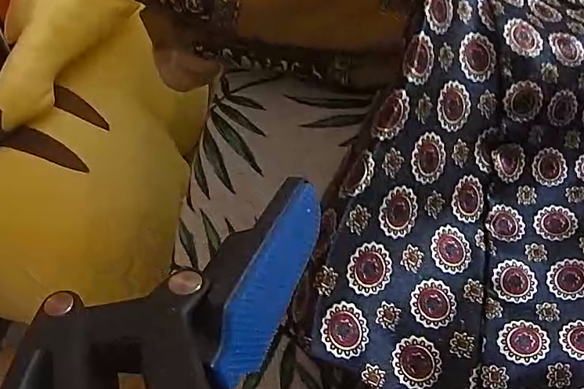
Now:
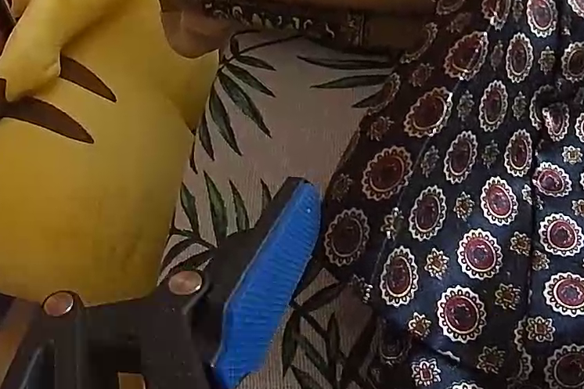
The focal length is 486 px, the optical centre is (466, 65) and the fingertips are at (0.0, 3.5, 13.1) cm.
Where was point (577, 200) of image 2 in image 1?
[529, 244]
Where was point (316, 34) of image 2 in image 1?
[303, 75]
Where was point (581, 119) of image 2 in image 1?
[538, 157]
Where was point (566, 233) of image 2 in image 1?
[519, 279]
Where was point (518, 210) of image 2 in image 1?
[471, 256]
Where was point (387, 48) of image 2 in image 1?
[372, 87]
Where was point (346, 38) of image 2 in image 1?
[333, 79]
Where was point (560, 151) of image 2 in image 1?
[515, 191]
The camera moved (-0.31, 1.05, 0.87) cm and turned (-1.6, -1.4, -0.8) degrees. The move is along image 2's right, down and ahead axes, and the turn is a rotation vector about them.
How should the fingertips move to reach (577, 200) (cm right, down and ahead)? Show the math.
In image 1: (529, 244)
Lens distortion: too large to triangulate
Depth ≈ 15.1 cm
Right of the camera ≈ 3.6 cm
Down from the camera ≈ 4.4 cm
From the fingertips = (right, down, depth) − fingertips = (3.6, 4.4, 15.1) − (0.0, 3.5, 13.1) = (3.6, 0.9, 2.0) cm
Is that point where the fingertips would close? no
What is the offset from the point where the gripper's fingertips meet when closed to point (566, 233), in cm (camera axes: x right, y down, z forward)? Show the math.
In image 1: (519, 279)
Lens distortion: too large to triangulate
Depth ≈ 14.1 cm
Right of the camera ≈ 3.1 cm
Down from the camera ≈ 5.2 cm
From the fingertips = (right, down, depth) − fingertips = (3.1, 5.2, 14.1) − (0.0, 3.5, 13.1) = (3.1, 1.7, 1.0) cm
Is that point where the fingertips would close? no
